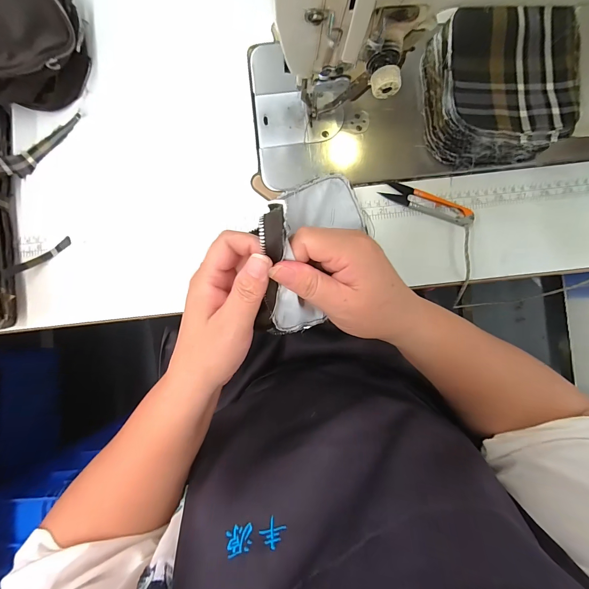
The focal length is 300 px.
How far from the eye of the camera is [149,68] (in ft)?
1.18

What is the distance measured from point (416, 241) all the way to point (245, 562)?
316 mm

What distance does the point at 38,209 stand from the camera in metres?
0.33

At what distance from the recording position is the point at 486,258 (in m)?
0.33

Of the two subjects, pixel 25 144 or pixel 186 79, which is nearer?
pixel 25 144

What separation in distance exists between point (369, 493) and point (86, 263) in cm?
35.4

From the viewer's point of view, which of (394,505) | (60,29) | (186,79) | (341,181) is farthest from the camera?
(186,79)

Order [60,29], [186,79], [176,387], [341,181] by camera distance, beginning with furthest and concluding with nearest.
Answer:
[186,79], [60,29], [341,181], [176,387]

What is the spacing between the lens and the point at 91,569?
0.22 m

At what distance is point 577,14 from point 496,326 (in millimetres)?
914

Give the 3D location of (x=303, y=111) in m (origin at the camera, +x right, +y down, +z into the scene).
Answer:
(0.010, -0.211, 0.338)

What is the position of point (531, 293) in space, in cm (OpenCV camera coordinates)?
(75.2, -0.6, 98.1)

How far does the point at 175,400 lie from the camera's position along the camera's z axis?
0.22 metres

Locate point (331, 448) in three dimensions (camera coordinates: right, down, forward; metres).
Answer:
(0.030, 0.125, 0.250)

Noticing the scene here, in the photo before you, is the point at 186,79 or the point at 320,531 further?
the point at 186,79

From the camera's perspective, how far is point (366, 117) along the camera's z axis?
0.34 meters

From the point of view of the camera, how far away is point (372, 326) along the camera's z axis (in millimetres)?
220

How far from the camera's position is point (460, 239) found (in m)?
0.33

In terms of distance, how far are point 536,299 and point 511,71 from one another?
0.91m

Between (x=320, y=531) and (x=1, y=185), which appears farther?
(x=1, y=185)

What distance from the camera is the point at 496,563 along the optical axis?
0.14m

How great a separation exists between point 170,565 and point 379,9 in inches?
14.76

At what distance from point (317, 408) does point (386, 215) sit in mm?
221
